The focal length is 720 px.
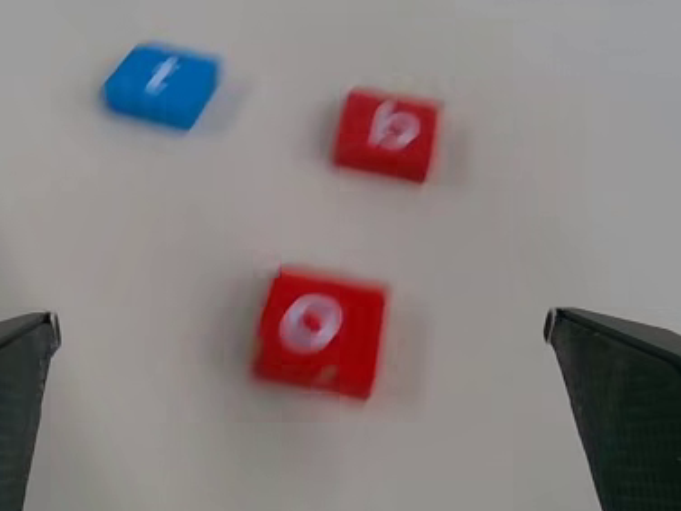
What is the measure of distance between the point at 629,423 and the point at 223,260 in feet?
0.46

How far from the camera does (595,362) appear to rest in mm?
96

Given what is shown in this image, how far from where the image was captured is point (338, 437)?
0.18 meters

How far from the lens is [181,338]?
0.19 meters

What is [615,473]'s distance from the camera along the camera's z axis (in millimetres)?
90

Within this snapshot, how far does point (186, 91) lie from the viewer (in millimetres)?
240

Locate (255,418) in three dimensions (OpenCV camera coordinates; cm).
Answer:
(-2.2, 4.2, 18.0)

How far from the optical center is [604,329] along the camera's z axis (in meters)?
0.09

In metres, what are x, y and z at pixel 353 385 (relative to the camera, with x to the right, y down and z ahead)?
(0.003, 0.033, 0.183)

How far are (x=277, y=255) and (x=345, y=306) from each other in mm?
30

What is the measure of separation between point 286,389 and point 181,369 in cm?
2.8

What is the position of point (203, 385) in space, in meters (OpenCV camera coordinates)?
(-0.036, 0.034, 0.183)

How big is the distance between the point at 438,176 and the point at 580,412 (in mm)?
146

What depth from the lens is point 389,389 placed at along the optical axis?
0.19 metres

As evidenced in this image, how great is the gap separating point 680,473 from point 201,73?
209 mm

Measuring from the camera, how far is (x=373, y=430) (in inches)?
7.12

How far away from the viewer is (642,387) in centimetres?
8.4

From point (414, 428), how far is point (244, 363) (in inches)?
1.85
